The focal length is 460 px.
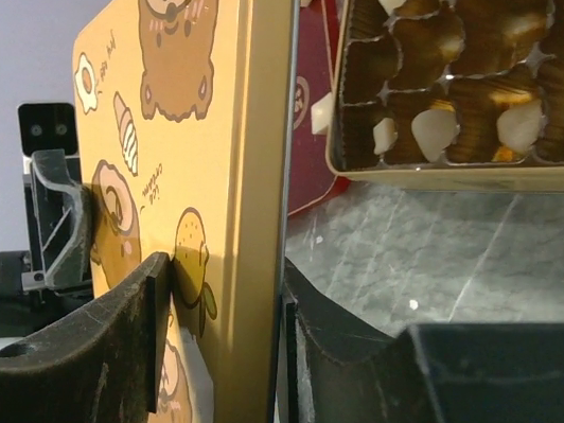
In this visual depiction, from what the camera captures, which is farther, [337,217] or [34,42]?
[34,42]

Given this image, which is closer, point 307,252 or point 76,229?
point 76,229

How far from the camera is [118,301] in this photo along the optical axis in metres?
0.10

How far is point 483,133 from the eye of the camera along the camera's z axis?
24.0cm

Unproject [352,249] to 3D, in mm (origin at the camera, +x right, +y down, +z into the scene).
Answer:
(54, 30, 363)

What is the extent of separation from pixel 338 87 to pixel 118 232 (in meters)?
0.18

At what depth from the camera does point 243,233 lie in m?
0.10

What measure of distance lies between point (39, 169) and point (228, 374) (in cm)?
23.8

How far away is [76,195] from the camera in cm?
23.6

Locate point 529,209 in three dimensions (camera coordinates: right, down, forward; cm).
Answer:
(12.9, -0.1, 25.2)

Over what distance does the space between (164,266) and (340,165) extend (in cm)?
19.1

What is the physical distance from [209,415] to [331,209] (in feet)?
0.94

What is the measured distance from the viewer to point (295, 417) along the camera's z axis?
91 millimetres

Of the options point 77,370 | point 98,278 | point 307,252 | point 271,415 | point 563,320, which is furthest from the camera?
point 307,252

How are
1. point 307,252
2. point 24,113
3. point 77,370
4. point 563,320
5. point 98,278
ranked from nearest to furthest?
point 77,370 → point 563,320 → point 98,278 → point 24,113 → point 307,252

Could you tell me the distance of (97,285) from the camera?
0.852 feet

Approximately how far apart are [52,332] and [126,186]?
109 millimetres

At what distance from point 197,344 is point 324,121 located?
280 mm

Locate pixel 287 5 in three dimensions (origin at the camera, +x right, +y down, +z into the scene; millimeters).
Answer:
(1, -45, 101)

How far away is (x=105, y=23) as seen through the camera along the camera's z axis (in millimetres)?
191

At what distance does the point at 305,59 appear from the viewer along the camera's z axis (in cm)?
44.4

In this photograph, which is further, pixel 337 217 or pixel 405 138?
pixel 337 217

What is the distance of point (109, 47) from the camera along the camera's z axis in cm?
18.8
